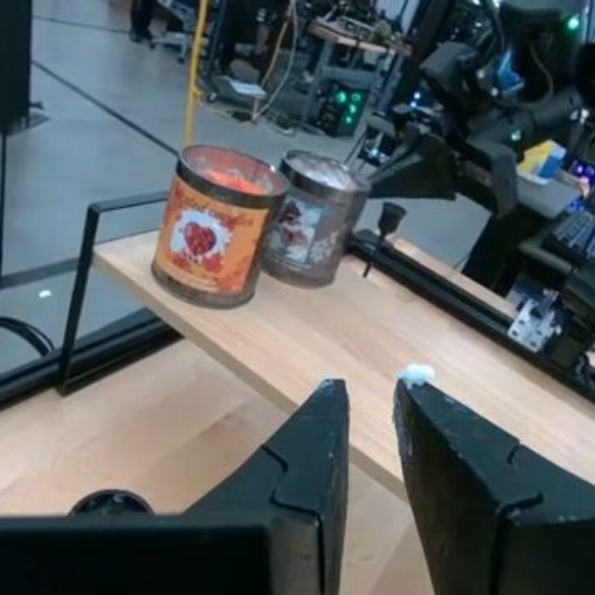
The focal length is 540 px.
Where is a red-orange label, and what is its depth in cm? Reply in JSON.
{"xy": [212, 230], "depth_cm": 34.1}
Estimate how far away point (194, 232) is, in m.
0.344
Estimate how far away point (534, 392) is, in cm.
43.0
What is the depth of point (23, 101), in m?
2.596
